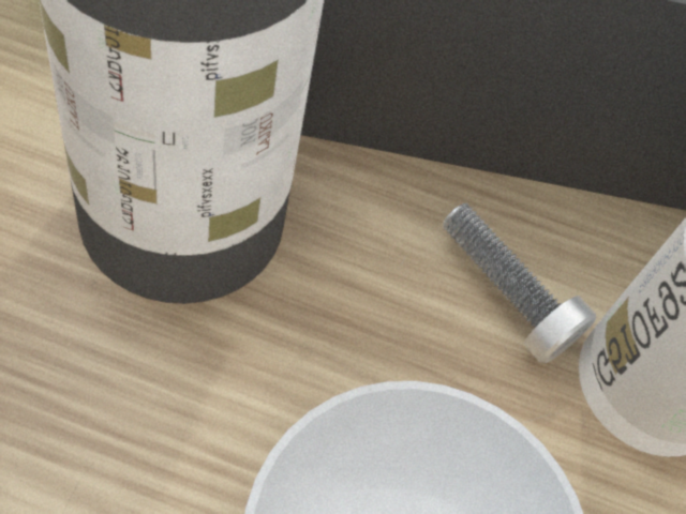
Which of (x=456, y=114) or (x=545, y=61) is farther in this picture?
(x=456, y=114)

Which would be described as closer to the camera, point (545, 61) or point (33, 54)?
point (545, 61)

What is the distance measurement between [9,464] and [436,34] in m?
0.230

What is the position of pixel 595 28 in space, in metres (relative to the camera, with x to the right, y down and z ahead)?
(0.096, -0.087, 0.368)

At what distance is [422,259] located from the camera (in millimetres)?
423

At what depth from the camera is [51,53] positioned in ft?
0.983

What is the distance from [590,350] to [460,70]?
12.7cm

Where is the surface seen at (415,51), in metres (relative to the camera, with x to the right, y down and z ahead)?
(0.029, -0.083, 0.391)

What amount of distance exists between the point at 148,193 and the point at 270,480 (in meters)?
0.107

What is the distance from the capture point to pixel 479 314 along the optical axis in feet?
1.355

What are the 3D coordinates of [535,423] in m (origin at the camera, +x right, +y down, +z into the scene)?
(0.078, 0.068, 0.391)

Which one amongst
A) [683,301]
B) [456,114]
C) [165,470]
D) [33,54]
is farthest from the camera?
[33,54]

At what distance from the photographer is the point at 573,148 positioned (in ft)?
1.410

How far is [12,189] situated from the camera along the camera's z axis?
41.1 centimetres

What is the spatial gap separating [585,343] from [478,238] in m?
0.064

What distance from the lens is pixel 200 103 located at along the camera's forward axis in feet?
0.939

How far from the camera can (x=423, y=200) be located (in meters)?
0.439

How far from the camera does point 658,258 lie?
34.5cm

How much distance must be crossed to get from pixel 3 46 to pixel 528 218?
25.6 centimetres

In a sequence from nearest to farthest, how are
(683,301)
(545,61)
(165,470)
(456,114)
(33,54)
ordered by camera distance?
(683,301) < (165,470) < (545,61) < (456,114) < (33,54)

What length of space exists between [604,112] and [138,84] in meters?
0.213

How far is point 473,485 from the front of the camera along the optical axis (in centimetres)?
36.5

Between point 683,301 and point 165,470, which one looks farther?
point 165,470
